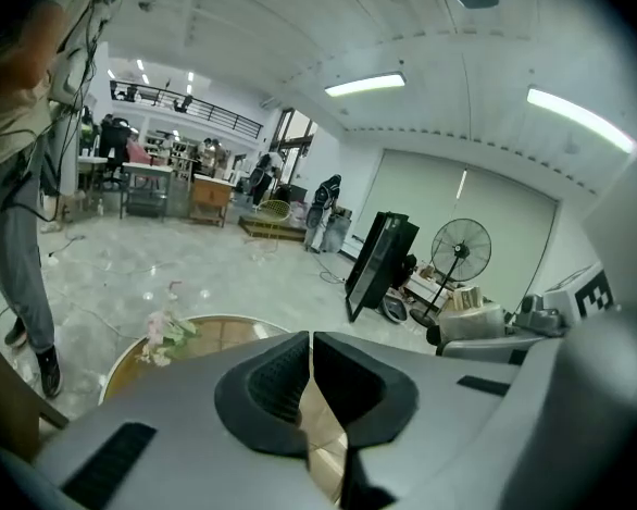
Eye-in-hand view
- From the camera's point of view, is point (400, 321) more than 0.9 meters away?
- Yes.
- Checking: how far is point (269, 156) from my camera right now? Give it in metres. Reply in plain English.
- The camera is separated from point (269, 156) by 3.15 meters.
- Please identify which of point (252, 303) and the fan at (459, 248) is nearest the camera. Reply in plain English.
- Between point (252, 303) and the fan at (459, 248), the lens is nearest to point (252, 303).
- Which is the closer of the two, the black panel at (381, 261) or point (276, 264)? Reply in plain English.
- In the depth comparison of the black panel at (381, 261) and point (276, 264), the closer one is the black panel at (381, 261).
